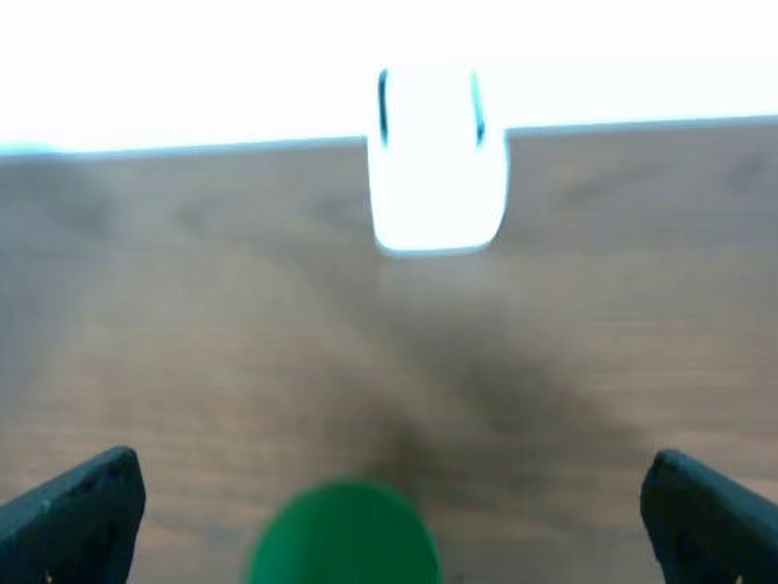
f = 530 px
Q1. What left/right and up/down correction puts the green lid dead ahead of the jaws?
A1. left: 1.4 centimeters / down: 8.7 centimeters

Q2. 7.4 centimeters forward along the gripper axis — would that still leave it short of the green lid? Yes or no?
A2. no

